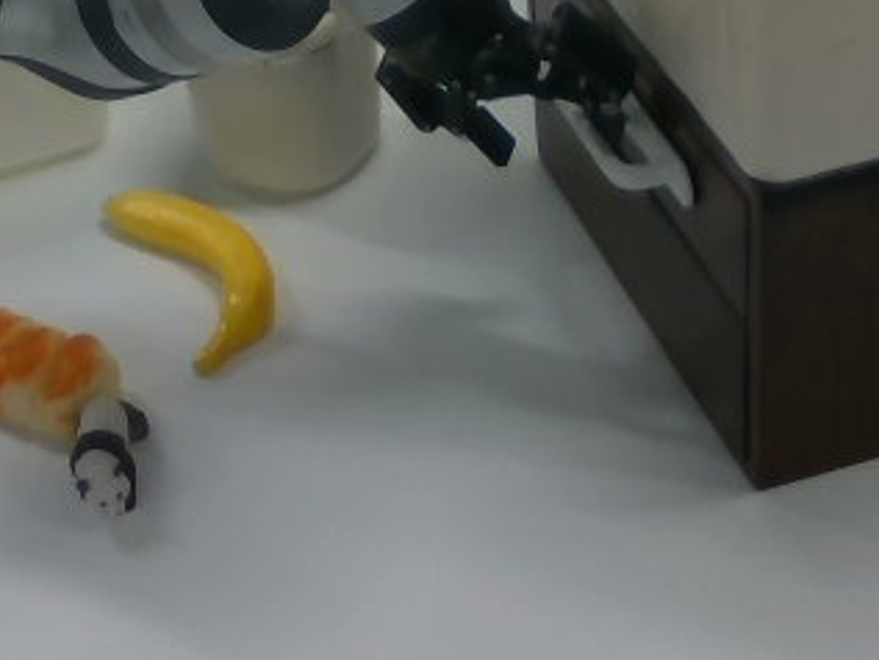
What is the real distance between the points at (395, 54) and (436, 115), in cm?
10.4
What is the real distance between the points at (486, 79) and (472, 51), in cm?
3.3
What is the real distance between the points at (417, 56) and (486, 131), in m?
0.12
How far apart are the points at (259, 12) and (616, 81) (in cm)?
24.4
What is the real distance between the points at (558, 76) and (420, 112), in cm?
10.2
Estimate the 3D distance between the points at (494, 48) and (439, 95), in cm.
10.3
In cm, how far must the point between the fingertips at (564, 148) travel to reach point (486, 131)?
4.9
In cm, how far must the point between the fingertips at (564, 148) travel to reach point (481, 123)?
5.3
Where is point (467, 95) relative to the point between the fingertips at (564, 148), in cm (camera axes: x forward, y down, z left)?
-2.7, -3.2, 6.1
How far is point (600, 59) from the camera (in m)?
0.94
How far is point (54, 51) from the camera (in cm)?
84.9
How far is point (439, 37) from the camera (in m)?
0.91
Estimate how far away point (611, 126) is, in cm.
96.0
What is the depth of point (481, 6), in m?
0.91
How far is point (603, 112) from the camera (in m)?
0.95
